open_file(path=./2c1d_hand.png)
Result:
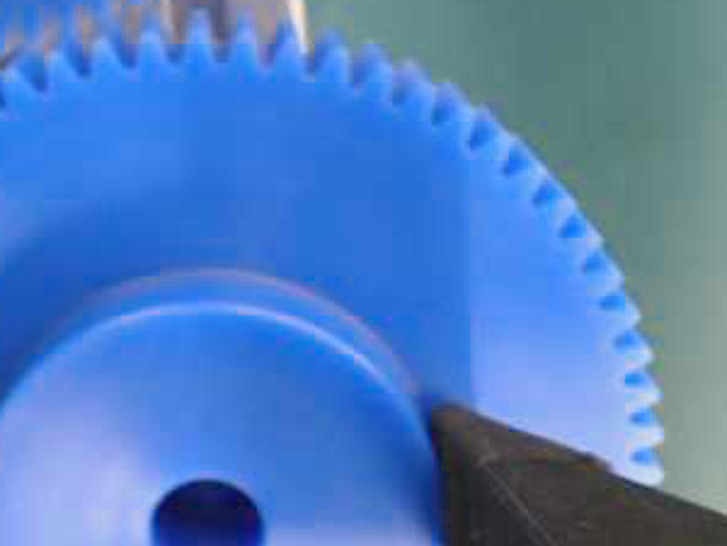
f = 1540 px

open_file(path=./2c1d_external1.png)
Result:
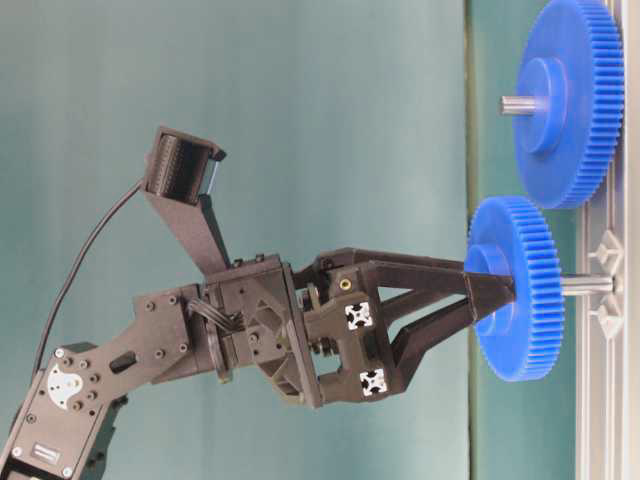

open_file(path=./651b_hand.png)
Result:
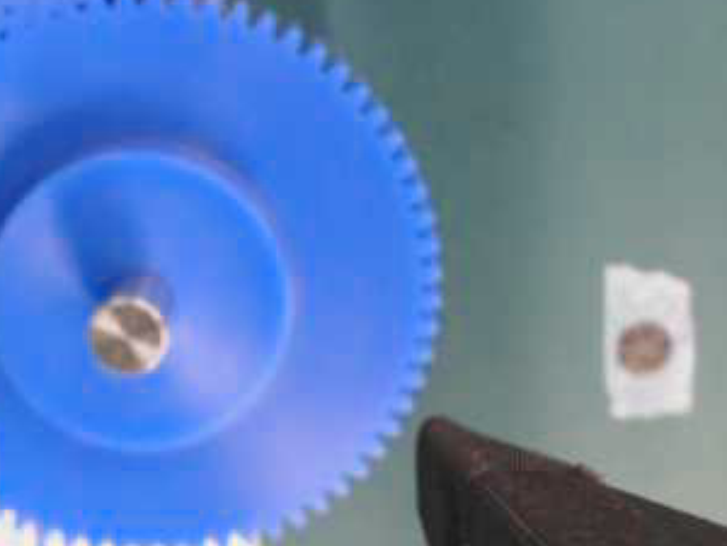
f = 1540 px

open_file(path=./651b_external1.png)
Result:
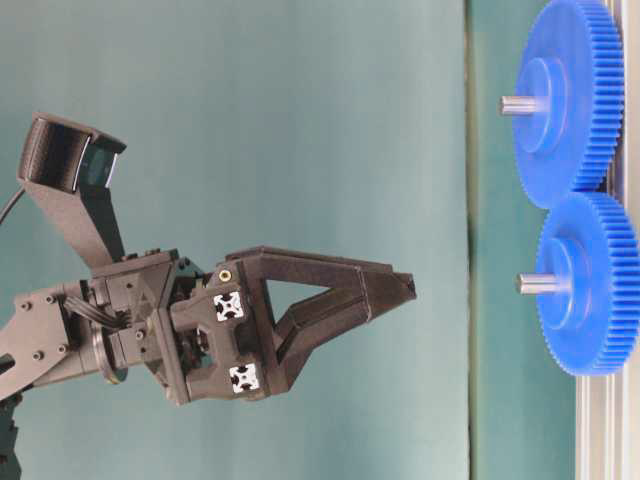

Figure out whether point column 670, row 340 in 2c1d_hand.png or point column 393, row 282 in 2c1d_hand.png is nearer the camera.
point column 393, row 282 in 2c1d_hand.png
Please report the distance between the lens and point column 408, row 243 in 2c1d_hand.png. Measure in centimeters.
approx. 15.7 cm
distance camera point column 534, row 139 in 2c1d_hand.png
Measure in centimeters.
approx. 25.8 cm
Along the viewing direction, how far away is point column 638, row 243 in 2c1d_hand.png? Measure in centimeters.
approx. 26.4 cm
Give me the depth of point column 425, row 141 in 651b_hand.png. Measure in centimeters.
approx. 31.5 cm
